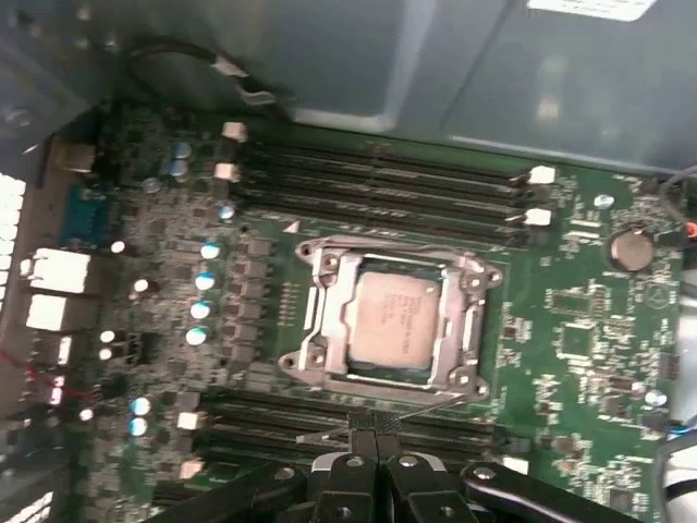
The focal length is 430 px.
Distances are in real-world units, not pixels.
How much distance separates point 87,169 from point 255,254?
0.279ft

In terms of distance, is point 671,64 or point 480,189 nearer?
point 671,64

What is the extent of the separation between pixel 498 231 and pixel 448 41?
0.340ft

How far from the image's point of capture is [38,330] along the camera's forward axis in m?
0.20

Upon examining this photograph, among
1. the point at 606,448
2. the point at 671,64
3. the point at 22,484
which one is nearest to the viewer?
the point at 671,64

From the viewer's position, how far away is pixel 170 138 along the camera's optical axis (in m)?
0.22

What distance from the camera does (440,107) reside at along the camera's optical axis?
18.8cm

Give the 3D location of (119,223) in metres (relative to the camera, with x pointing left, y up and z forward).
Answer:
(0.117, 0.022, 0.219)

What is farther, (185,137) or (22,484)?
(185,137)

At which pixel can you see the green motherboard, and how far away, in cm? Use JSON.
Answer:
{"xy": [588, 328], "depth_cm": 21.9}

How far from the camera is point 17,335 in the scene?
7.39 inches

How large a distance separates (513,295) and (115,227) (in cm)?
20.6

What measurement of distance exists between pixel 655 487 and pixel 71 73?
0.32m

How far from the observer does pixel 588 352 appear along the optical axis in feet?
0.71

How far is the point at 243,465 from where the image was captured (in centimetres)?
20.4

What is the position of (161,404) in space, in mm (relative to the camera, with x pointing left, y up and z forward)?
(93, -68, 212)

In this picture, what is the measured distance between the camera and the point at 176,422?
0.690 ft

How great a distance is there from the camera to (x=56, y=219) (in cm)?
20.1
